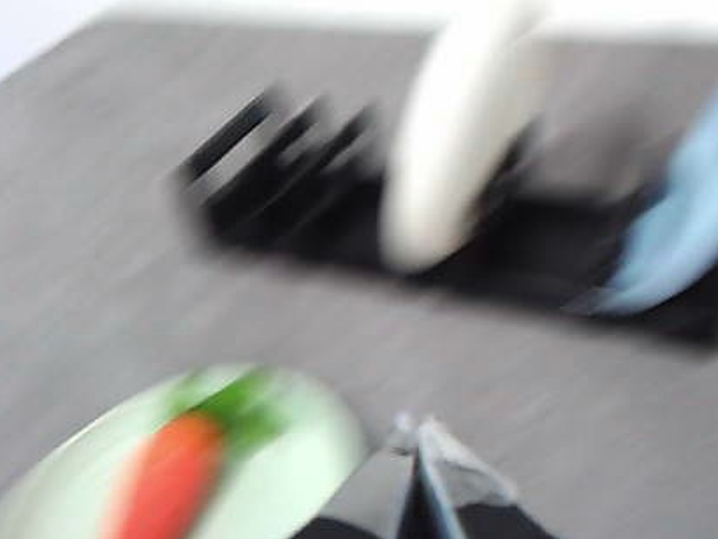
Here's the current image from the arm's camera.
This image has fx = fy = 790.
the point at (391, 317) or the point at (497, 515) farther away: The point at (391, 317).
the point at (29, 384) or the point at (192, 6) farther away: The point at (192, 6).
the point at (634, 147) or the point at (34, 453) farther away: The point at (634, 147).
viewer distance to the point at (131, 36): 102.9 cm.
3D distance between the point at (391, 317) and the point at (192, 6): 62.8 cm.
